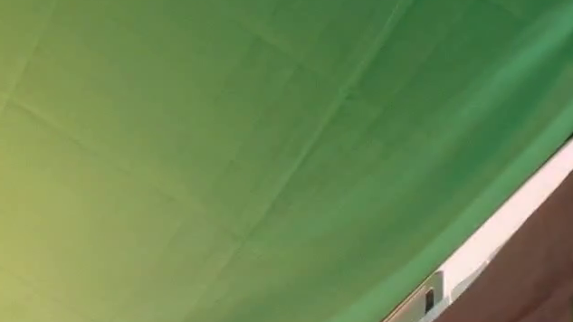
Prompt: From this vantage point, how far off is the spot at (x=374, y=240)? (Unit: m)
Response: About 0.690 m from the camera.

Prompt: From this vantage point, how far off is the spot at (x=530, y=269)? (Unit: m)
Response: About 0.534 m from the camera.

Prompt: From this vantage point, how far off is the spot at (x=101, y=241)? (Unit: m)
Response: About 0.711 m from the camera.

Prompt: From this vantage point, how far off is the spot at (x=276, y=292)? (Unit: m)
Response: About 0.722 m from the camera.

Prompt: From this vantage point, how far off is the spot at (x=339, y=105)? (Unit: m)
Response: About 0.622 m from the camera.

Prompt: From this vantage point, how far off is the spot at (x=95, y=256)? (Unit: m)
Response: About 0.720 m from the camera.

